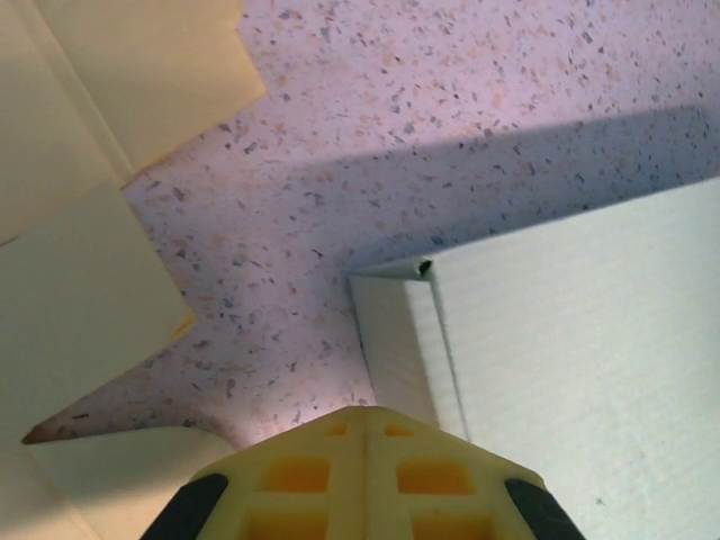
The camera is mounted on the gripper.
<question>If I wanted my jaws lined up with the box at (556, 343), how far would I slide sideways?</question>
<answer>4.5 cm right.</answer>
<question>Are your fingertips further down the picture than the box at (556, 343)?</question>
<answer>Yes.</answer>
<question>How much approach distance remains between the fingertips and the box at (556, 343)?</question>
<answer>1.8 cm.</answer>
